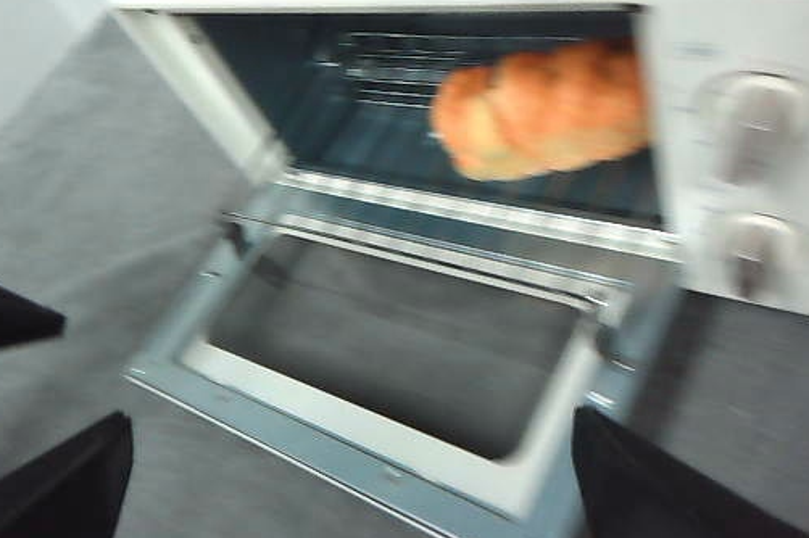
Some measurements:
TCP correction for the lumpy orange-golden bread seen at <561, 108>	3.7 inches right; 0.7 inches up.
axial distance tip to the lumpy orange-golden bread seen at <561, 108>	8.8 inches.
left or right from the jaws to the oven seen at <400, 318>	Right.
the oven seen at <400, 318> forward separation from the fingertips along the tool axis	11.8 inches.
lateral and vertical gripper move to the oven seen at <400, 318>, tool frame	1.2 inches right; 4.9 inches down.
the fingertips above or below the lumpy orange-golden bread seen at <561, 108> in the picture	Below.
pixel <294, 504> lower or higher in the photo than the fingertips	Lower.
